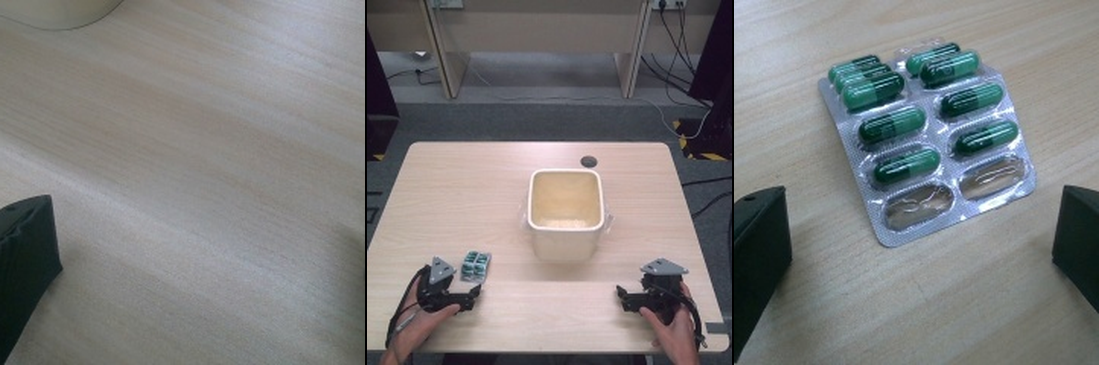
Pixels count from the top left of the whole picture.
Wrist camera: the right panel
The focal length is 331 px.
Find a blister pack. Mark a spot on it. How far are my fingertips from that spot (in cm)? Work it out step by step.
Where the fingertips would meet: at (926, 204), depth ≈ 11.4 cm
Blister pack: at (926, 137), depth ≈ 10.5 cm
Ahead = object depth - fingertip depth = 10.5 - 11.4 = -0.9 cm
Right of the fingertips ≈ -0.1 cm
Down from the fingertips ≈ -2.2 cm
Total distance = sqrt(ahead^2 + right^2 + down^2) = sqrt((-0.9)^2 + (-0.1)^2 + (-2.2)^2) = 2.4 cm
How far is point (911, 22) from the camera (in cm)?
15.7
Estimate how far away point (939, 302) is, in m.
0.096
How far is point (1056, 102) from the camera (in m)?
0.134
